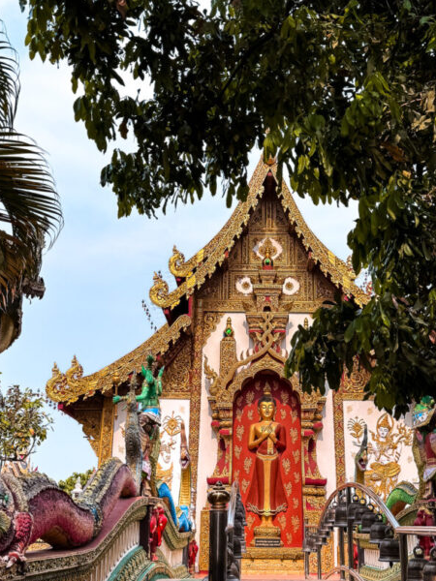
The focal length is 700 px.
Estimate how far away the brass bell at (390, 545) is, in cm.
568.0
